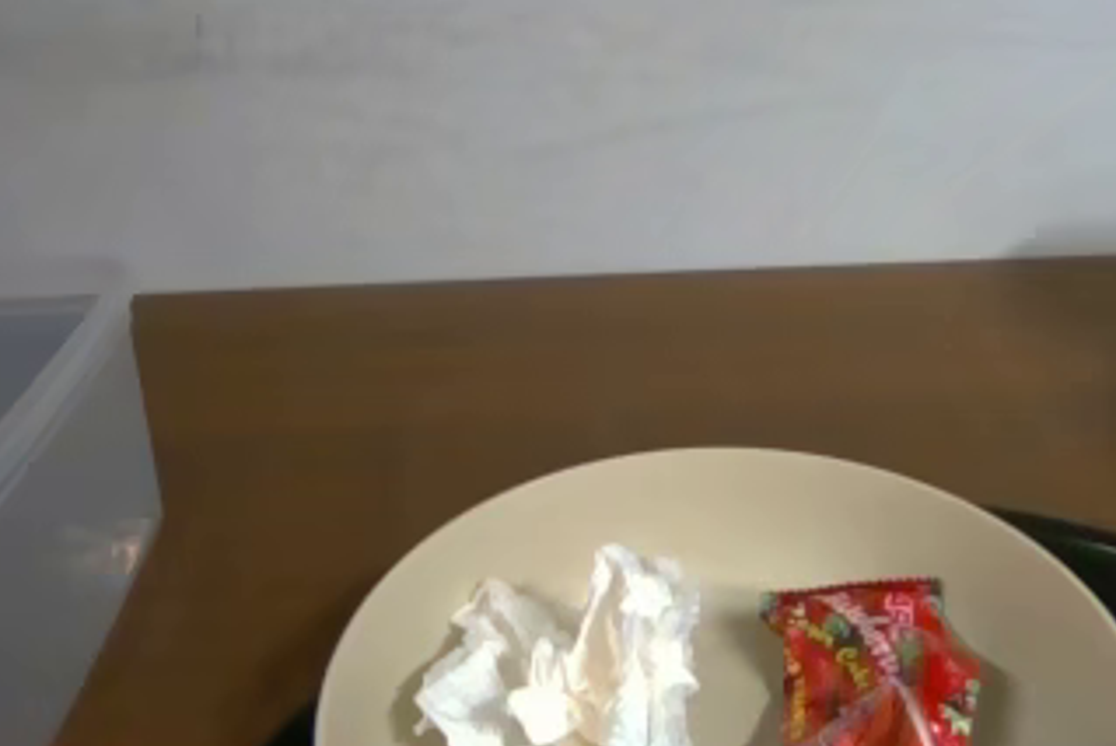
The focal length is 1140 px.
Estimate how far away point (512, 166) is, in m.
0.598
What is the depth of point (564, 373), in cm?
53.2
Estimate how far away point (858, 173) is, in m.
0.622
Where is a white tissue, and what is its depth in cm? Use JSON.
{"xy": [547, 702], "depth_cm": 28.3}
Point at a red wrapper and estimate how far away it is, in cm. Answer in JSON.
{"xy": [883, 677], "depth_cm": 29.9}
